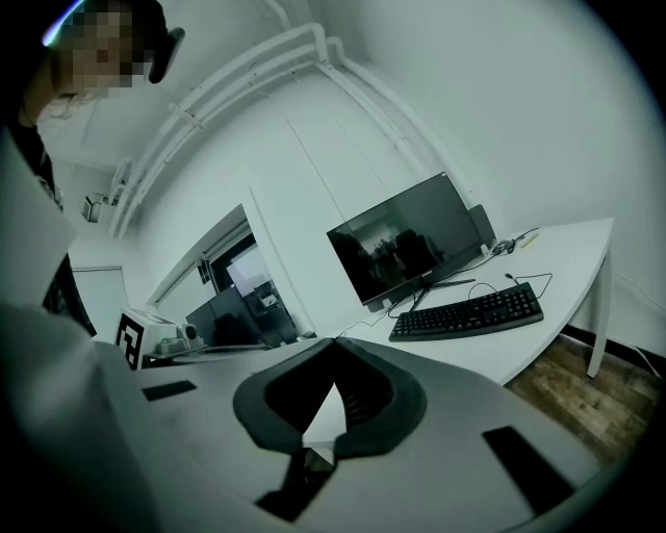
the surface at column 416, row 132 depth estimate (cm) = 81
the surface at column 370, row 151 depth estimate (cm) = 89
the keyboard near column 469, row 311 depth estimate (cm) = 35
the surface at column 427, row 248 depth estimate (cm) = 62
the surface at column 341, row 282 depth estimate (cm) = 93
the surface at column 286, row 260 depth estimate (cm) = 98
